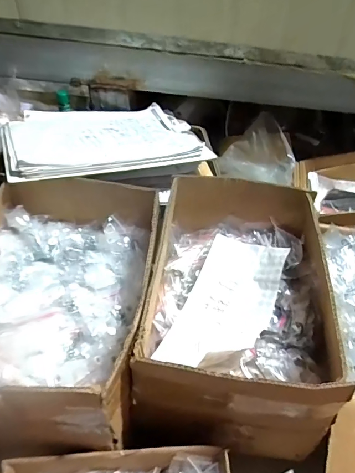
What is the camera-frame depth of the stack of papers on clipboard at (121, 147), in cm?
65.6
